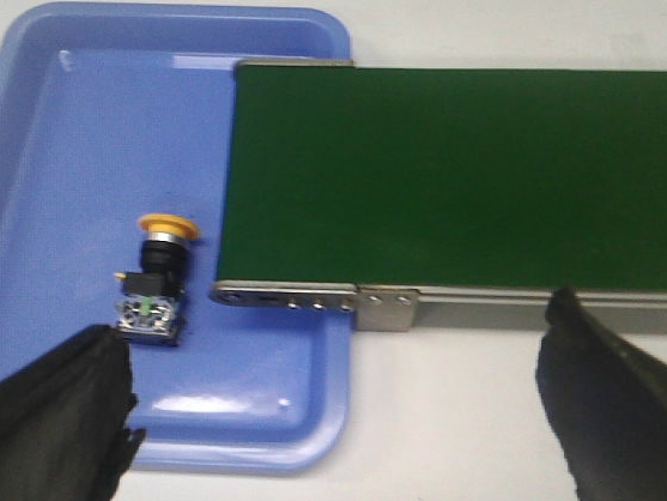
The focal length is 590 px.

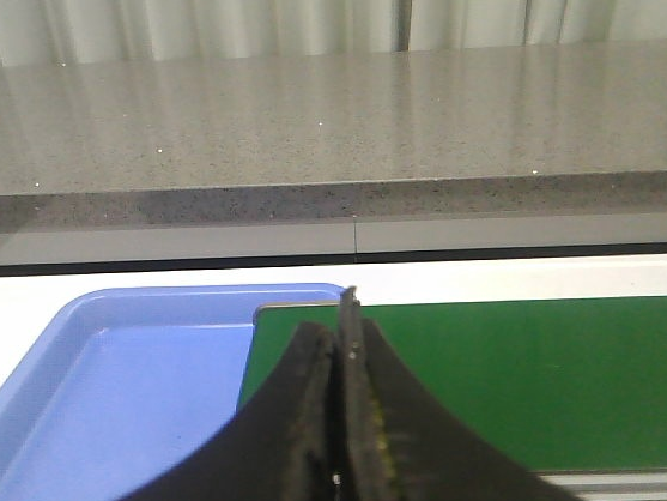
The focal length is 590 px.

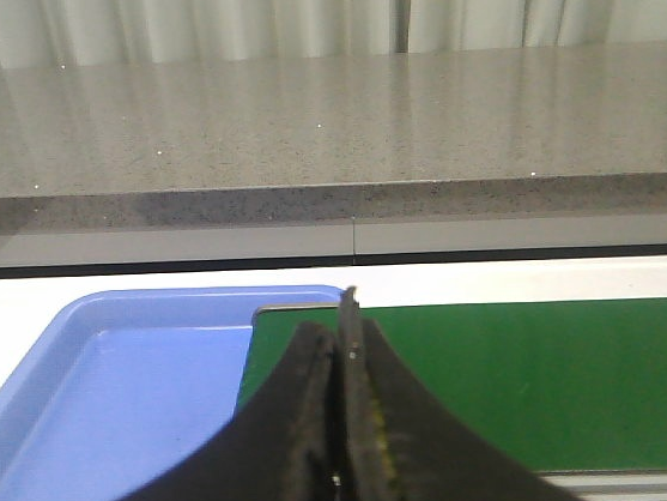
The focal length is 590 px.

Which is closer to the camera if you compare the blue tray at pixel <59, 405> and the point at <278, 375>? Of the point at <278, 375> and the blue tray at pixel <59, 405>, the one nearer the lens is the point at <278, 375>.
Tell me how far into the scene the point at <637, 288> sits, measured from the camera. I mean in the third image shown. The distance from the camera to the point at <637, 288> is 22.0 in.
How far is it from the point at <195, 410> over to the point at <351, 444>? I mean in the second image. The Euclidean distance from the point at <195, 410> to the point at <351, 444> measures 15.1 in.
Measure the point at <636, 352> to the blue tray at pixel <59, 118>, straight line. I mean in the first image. The Euclidean distance from the point at <636, 352> to the blue tray at pixel <59, 118> measures 17.6 in.
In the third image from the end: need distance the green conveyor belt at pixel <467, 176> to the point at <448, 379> Measured in 3D, the distance from the green conveyor belt at pixel <467, 176> to the point at <448, 379> is 4.8 in.
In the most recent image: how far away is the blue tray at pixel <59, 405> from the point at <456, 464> The direct distance between the point at <456, 464> and the blue tray at pixel <59, 405> works out to 17.9 in.
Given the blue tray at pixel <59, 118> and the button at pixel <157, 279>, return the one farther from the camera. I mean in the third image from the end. Depth comparison of the blue tray at pixel <59, 118> and the button at pixel <157, 279>: the farther is the blue tray.
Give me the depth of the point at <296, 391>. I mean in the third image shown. In camera coordinates, the point at <296, 391> has a depth of 3.5 in.
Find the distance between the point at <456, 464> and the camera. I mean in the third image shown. The point at <456, 464> appears at a camera distance of 2.8 in.
